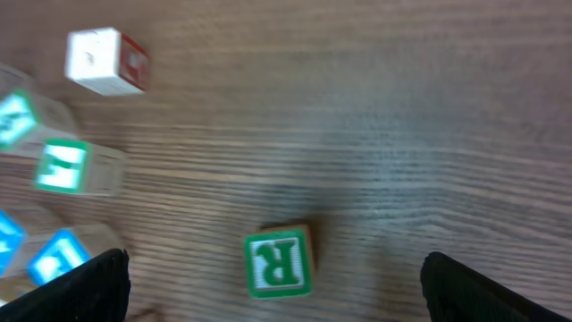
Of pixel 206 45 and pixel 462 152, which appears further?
pixel 206 45

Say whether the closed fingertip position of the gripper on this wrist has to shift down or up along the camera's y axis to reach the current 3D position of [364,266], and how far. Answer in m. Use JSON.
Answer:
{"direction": "down", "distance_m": 0.023}

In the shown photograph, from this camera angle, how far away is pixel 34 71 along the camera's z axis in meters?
0.21

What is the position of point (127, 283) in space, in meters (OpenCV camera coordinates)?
(-0.051, 0.041, 0.095)

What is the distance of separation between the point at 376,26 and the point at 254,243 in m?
0.15

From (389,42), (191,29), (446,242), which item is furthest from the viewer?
(191,29)

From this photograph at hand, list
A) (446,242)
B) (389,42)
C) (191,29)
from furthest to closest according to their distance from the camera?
(191,29), (389,42), (446,242)

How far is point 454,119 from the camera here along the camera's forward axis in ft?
0.53

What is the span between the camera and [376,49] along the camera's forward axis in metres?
0.17

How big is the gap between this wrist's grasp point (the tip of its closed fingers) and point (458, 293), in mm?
50

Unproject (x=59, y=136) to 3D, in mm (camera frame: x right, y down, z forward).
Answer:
(-143, -15, 184)

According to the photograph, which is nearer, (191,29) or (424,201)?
(424,201)

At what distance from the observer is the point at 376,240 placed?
6.22 inches

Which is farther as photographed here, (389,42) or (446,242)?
(389,42)

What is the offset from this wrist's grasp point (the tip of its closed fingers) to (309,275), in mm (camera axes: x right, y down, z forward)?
(12, 18, 37)

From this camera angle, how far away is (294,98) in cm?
17.8

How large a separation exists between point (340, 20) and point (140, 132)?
0.486 ft

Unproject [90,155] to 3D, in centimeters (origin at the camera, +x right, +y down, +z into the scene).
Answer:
(-10.9, -0.3, 16.3)

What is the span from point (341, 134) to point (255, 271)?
8.9 centimetres

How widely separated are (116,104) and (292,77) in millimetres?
122

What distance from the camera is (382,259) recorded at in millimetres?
156

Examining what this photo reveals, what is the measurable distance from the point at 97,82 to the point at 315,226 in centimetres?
15.7

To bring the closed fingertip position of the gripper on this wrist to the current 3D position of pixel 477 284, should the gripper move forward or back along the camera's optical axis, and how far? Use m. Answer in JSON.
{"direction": "back", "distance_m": 0.024}

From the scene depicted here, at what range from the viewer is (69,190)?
0.16 m

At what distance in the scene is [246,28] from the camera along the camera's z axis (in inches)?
7.50

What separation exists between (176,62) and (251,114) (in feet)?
0.22

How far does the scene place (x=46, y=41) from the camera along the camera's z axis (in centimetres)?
21.6
